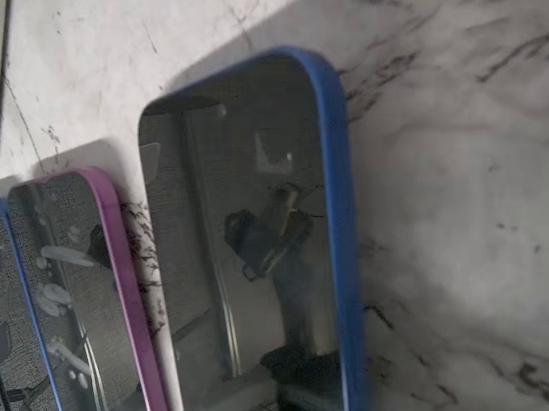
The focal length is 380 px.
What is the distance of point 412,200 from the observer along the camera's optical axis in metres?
0.082

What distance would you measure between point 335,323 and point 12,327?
0.185m

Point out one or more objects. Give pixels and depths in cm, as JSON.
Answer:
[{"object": "blue-edged phone", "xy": [248, 247], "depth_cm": 9.1}]

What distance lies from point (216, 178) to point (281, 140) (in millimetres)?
22

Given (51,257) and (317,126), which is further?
(51,257)

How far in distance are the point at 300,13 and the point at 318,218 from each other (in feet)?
0.149

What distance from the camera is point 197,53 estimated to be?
0.356ft

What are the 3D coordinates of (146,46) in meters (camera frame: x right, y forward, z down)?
(-0.038, 0.119, -0.044)

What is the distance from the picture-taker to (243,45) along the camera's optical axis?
100mm

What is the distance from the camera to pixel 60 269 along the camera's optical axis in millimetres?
150

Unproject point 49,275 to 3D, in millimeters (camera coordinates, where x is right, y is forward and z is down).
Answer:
(-93, 155, 28)

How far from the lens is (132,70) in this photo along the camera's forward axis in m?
0.124

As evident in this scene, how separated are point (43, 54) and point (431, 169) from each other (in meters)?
0.145

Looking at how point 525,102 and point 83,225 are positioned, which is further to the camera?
point 83,225

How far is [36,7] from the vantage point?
0.146 metres

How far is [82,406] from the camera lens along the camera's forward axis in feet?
0.531

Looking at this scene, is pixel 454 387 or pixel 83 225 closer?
pixel 454 387

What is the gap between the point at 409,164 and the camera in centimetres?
8.2
